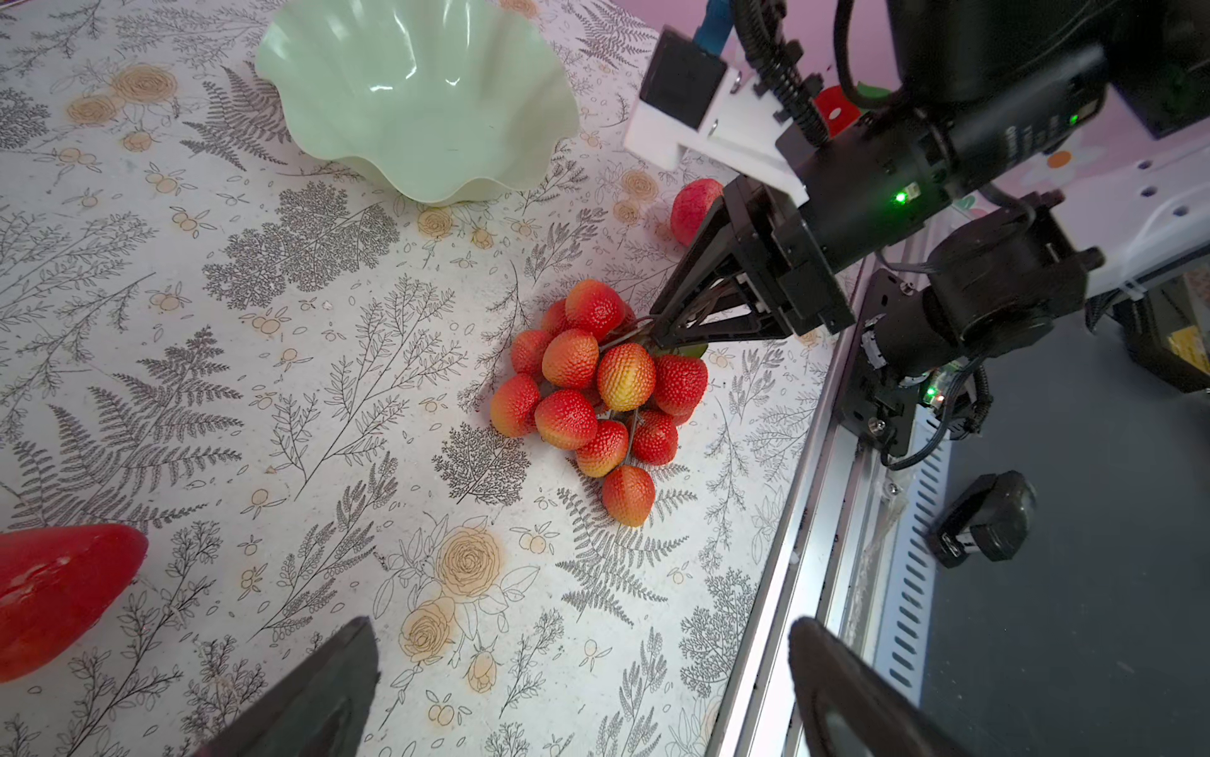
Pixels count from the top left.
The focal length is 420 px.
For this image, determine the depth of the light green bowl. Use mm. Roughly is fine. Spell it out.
three hundred eighty millimetres
